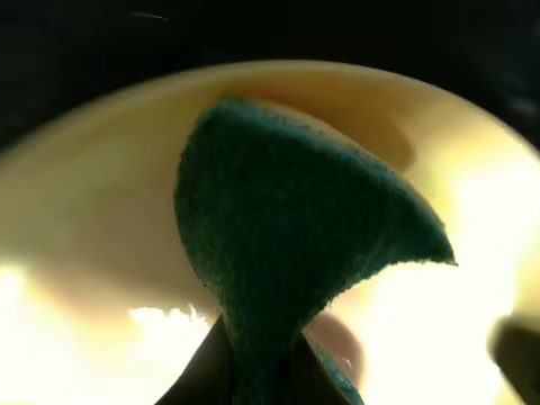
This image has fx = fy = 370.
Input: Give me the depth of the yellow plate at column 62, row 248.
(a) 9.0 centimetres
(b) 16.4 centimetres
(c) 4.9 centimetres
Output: a
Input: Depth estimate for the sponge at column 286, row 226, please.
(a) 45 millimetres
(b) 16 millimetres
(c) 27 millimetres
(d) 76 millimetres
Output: d
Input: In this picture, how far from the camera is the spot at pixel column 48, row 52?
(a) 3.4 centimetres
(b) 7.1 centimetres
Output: b
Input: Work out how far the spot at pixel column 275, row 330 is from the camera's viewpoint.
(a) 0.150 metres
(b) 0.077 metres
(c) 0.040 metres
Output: b
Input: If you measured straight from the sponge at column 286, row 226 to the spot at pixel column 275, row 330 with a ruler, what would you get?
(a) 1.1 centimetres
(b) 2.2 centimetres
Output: b
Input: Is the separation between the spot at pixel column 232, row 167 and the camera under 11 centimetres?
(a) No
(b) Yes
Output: b
